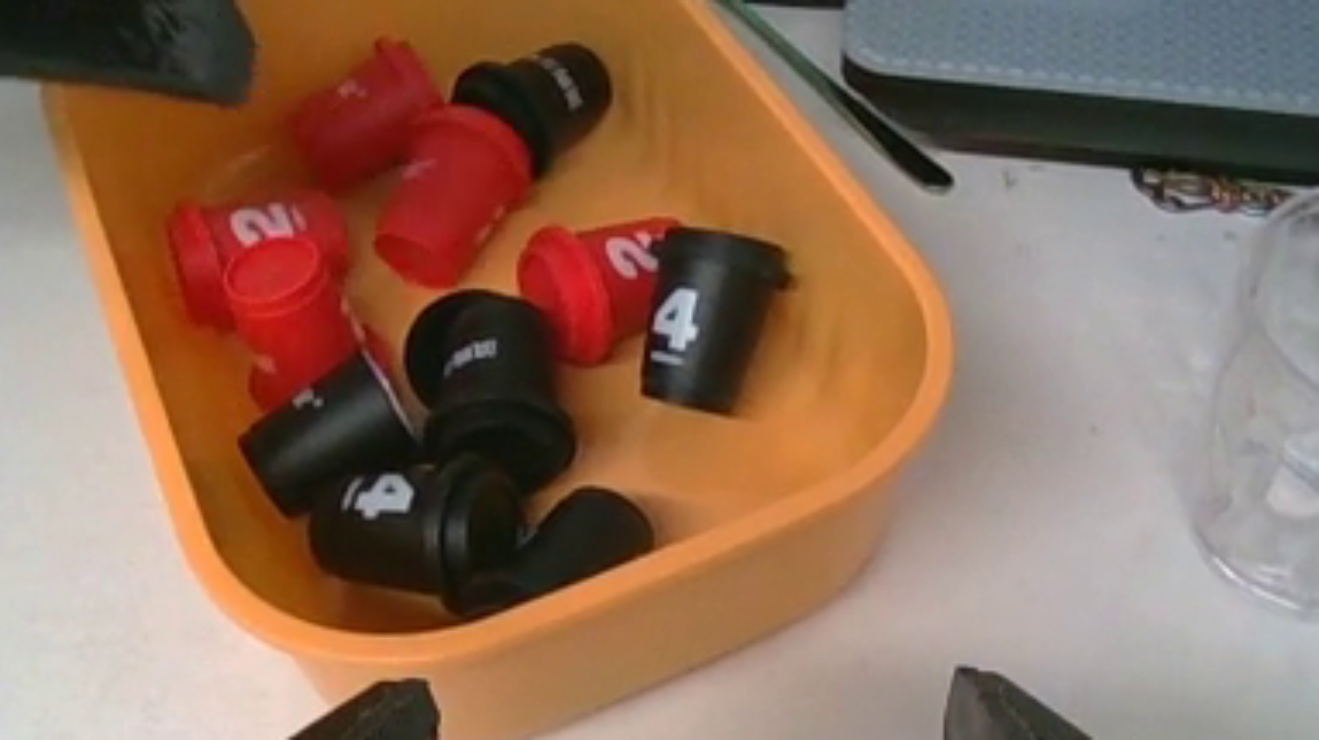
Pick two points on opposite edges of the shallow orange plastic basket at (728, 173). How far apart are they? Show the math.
Real span ≈ 16.1 cm
Edges: (149, 439), (832, 152)
Span in the image = sqrt((832 - 149)^2 + (439 - 152)^2) = 741 px
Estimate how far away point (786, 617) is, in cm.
30.4
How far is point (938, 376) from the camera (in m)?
0.271
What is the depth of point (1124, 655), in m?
0.311
